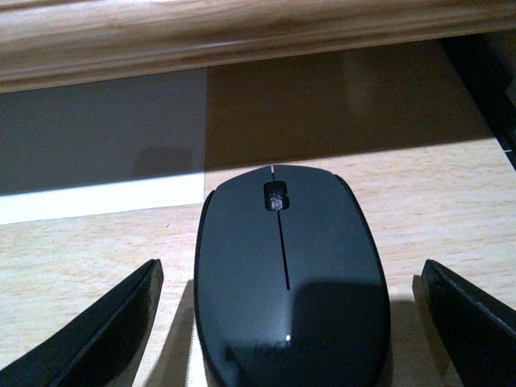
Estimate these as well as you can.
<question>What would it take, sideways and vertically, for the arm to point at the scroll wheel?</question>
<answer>Left: 0.1 inches, up: 0.7 inches</answer>
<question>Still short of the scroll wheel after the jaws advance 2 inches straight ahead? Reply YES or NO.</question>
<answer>NO</answer>
